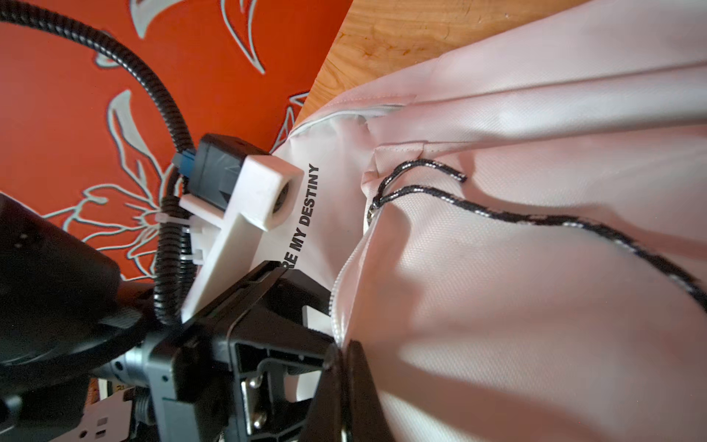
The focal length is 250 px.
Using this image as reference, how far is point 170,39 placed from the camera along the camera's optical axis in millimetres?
357

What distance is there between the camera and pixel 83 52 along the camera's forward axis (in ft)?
1.067

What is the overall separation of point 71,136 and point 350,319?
1.662 ft

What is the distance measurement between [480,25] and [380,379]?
279 millimetres

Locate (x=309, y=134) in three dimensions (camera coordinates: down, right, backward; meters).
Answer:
(-0.081, -0.040, -0.273)

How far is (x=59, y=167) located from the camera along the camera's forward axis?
37.7cm

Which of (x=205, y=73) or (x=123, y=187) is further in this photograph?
(x=123, y=187)

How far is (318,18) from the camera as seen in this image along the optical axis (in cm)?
42.5

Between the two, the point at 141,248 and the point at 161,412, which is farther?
the point at 141,248

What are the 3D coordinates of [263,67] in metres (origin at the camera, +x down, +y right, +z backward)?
(-0.238, -0.143, -0.431)

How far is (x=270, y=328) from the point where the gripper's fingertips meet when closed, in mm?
44

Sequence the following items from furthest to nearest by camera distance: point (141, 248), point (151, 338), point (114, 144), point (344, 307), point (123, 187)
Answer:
1. point (141, 248)
2. point (123, 187)
3. point (114, 144)
4. point (151, 338)
5. point (344, 307)

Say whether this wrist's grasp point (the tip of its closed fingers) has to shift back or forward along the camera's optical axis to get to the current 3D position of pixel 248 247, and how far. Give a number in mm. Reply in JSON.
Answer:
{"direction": "forward", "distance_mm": 40}

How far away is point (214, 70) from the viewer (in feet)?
1.316

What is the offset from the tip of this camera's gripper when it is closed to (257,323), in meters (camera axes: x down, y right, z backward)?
(-0.001, -0.041, -0.025)

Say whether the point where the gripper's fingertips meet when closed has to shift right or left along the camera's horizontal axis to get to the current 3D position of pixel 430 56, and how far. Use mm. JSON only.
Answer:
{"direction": "right", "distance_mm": 91}

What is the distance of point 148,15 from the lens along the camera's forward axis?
335 mm

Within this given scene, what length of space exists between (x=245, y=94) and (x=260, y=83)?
0.032 meters

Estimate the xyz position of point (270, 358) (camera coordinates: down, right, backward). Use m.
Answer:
(0.062, -0.034, -0.113)

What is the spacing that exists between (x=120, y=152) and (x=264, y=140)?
0.756ft

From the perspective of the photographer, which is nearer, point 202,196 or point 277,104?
point 202,196

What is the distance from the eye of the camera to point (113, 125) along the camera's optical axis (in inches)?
14.97

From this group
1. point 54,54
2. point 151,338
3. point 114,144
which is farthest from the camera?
point 114,144

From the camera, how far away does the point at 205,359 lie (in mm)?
111

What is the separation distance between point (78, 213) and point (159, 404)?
49.8 centimetres

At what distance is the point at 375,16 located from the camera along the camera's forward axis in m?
0.342

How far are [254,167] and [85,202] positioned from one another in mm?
506
